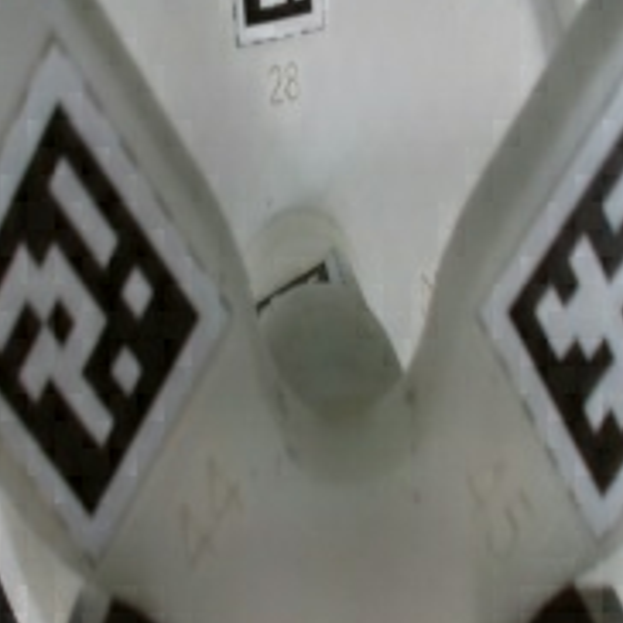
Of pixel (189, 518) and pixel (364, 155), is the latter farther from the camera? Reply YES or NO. YES
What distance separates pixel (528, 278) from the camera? 6.2 cm
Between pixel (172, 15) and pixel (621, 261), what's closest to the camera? Pixel (621, 261)
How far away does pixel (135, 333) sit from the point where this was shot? 6.0 cm
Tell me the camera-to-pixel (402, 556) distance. 6.7 cm
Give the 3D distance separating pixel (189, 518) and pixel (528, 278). 4.3 cm
